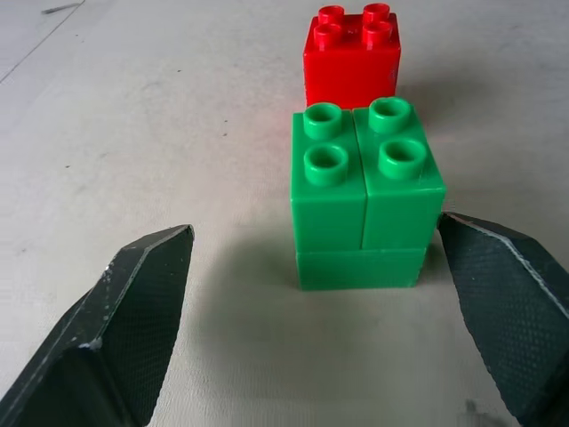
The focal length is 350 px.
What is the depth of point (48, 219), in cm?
13.1
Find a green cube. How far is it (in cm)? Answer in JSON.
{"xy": [361, 192], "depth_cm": 7.6}
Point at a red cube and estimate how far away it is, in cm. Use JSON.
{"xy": [352, 54], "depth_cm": 11.6}
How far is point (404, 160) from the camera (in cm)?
8.1
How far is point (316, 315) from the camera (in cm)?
9.7
